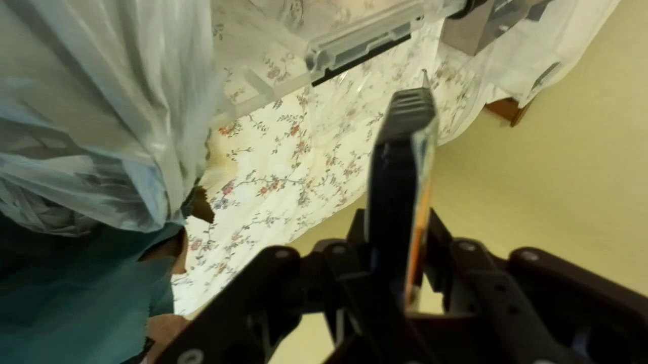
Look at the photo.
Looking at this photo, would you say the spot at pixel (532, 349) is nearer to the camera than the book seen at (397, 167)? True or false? True.
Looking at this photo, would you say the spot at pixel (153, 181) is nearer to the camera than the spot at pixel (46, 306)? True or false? True.
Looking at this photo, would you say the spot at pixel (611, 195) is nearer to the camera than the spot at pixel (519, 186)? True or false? True.
